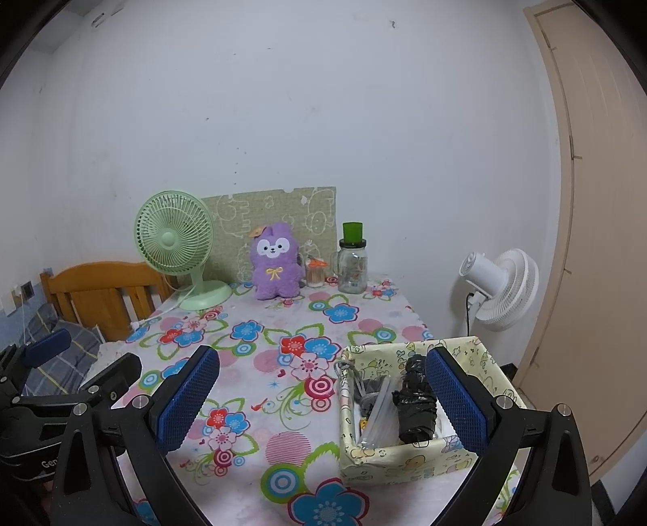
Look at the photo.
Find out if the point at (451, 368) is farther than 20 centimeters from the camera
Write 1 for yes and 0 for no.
0
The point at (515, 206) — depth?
Looks like 73 centimeters.
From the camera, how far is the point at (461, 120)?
I'd estimate 62 centimeters.
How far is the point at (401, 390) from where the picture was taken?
The camera is 25 centimeters from the point at (401, 390).
